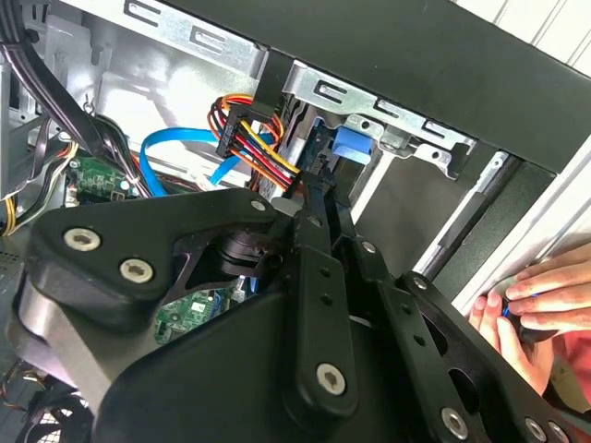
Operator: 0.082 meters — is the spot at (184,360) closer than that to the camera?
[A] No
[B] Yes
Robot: [B] Yes
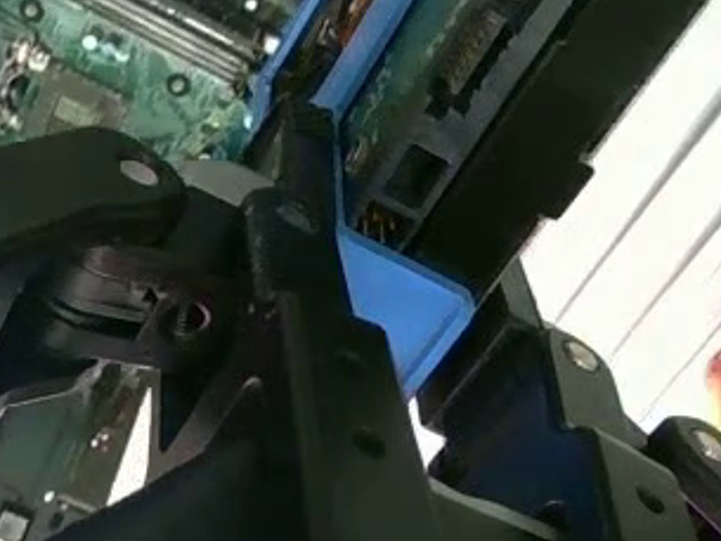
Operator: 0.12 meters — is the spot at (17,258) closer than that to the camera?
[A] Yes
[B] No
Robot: [A] Yes
